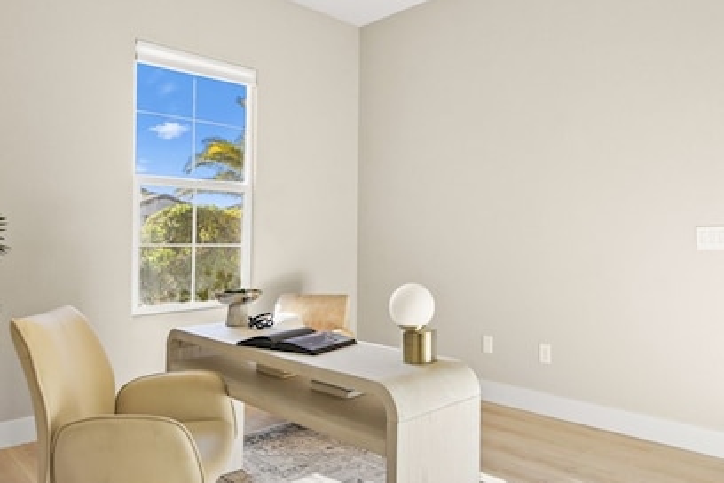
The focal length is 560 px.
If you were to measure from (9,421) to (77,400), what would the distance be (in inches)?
65.8

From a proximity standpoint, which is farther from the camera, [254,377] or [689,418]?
[689,418]

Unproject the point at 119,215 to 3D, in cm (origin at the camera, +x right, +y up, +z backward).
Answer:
(-140, 15, -353)

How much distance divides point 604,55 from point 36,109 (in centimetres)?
314

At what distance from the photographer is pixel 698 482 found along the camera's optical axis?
236cm

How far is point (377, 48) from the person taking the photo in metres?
4.54

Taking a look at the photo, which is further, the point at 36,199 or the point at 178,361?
the point at 36,199

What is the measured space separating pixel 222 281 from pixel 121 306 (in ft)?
2.16

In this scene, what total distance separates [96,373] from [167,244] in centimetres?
180

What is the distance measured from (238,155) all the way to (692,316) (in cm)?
307

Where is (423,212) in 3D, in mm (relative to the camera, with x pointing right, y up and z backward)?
(472, 220, -4168)

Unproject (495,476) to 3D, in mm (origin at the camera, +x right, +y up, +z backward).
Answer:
(622, -1083, -2527)

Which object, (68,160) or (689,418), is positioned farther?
(68,160)

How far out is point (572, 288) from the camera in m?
3.24

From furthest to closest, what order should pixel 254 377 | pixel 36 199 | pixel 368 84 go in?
pixel 368 84, pixel 36 199, pixel 254 377

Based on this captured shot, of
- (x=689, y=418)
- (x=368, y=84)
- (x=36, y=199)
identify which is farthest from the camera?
(x=368, y=84)

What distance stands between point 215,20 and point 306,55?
727mm

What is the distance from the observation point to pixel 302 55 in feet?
14.2

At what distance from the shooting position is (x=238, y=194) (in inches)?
160

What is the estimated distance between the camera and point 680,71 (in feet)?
9.02

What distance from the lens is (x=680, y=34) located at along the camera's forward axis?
108 inches

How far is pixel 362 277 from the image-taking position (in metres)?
4.65

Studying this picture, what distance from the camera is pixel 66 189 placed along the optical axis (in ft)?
11.0
